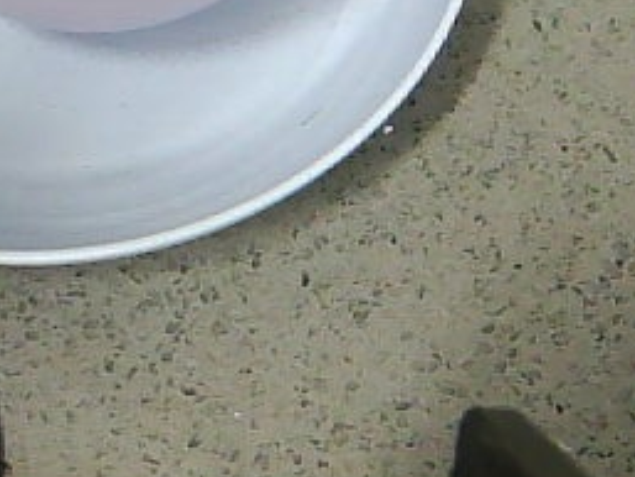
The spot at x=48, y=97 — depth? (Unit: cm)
30.5 centimeters
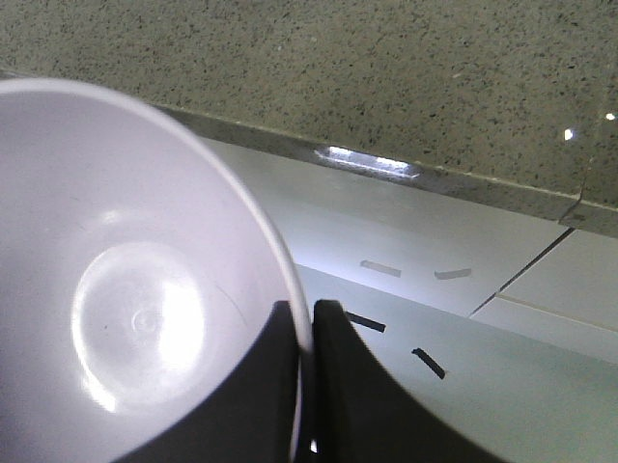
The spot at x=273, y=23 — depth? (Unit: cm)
31.9 centimeters
